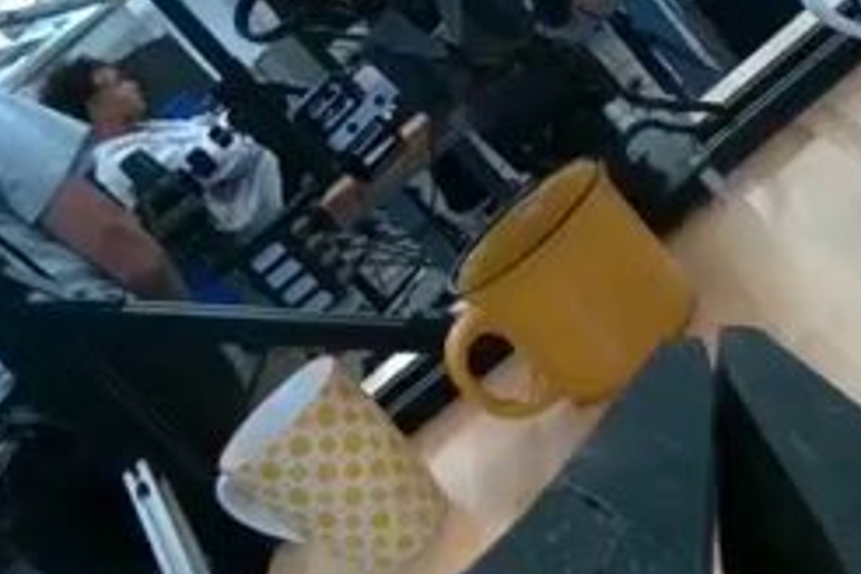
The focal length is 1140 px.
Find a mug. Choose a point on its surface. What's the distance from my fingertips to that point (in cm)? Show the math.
Where the fingertips would meet: pixel (712, 386), depth ≈ 10.9 cm
Mug: pixel (323, 474), depth ≈ 60.1 cm
Forward = object depth - fingertip depth = 60.1 - 10.9 = 49.2 cm
Right of the fingertips ≈ -15.8 cm
Down from the fingertips ≈ 13.0 cm
Distance = √(forward² + right² + down²) = √(49.2² + (-15.8)² + 13.0²) = 53.3 cm
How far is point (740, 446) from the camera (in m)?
0.085
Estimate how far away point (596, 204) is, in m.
0.599
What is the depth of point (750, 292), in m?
0.602
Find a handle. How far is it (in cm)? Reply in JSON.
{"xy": [470, 327], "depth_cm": 61.8}
